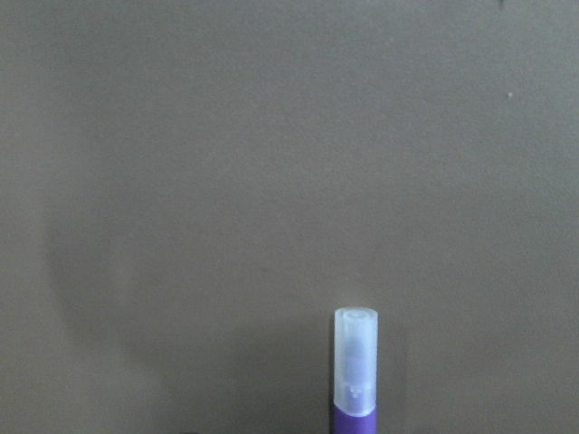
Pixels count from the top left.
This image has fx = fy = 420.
| the point at (399, 147) camera range | 153 mm |
| the point at (119, 336) depth from viewpoint | 164 mm |
| estimated depth of the point at (478, 353) | 160 mm |
| camera-to-point at (247, 230) distance | 158 mm |
| estimated depth of the point at (368, 203) | 155 mm |
| the point at (507, 332) depth estimate | 159 mm |
